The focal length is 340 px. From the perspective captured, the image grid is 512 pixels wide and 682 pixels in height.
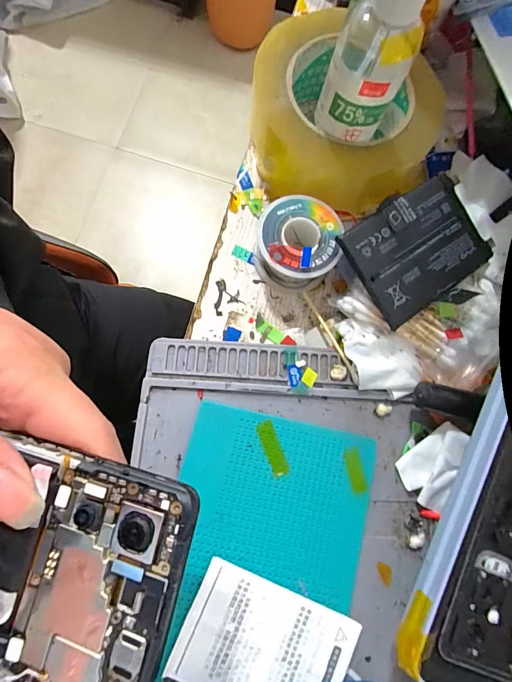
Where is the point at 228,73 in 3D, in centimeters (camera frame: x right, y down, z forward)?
(-9.8, -94.9, 119.7)

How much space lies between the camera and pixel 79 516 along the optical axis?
0.111 metres

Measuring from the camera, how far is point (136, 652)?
0.105 m

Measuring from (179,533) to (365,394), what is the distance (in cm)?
14.3

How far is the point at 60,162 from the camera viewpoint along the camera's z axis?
104.5 centimetres

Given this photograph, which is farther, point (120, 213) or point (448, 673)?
point (120, 213)

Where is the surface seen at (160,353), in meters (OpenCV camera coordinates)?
(-0.061, 0.008, 0.215)

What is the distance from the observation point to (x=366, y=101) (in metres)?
0.181

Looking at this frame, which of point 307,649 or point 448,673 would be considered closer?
point 448,673

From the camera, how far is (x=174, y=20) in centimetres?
120.3

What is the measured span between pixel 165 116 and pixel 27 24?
527 millimetres

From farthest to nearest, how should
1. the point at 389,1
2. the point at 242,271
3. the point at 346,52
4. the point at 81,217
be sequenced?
the point at 81,217 → the point at 242,271 → the point at 346,52 → the point at 389,1

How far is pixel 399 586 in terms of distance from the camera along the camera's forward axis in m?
0.197

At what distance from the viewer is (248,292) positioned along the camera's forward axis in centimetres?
23.0

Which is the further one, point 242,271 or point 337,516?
point 242,271

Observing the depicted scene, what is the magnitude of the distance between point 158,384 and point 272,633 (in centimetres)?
14.9

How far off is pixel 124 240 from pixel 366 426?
3.405ft

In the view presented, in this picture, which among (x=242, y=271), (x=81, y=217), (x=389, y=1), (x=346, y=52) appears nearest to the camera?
(x=389, y=1)

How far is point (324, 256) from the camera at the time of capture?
0.681 feet

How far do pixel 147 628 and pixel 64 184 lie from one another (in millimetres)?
1221

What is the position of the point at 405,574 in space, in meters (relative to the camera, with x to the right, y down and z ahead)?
(0.088, 0.137, 0.199)

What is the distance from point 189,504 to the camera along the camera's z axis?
0.371 ft

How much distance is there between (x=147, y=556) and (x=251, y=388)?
11.3 centimetres
